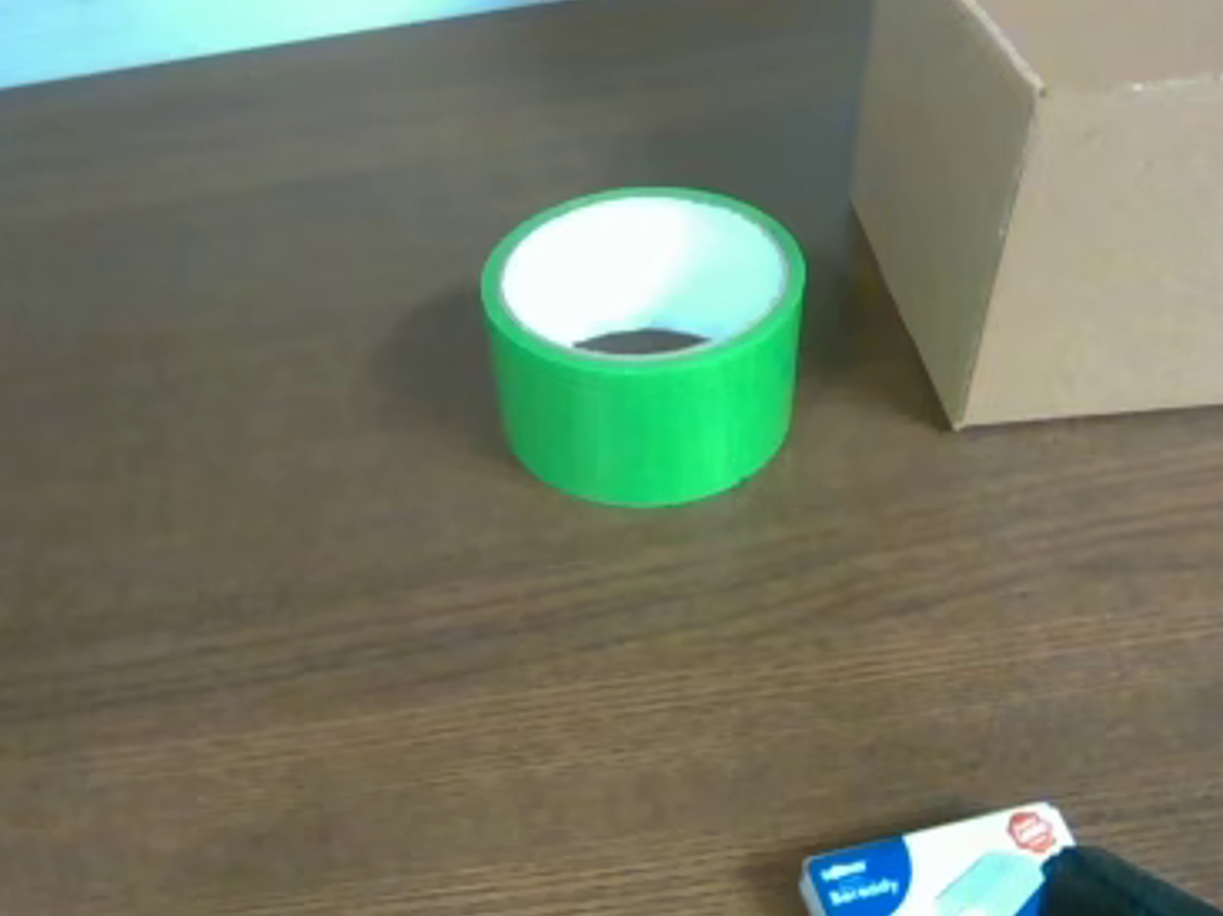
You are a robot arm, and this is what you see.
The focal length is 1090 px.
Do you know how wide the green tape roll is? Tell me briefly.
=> Maybe 8 cm.
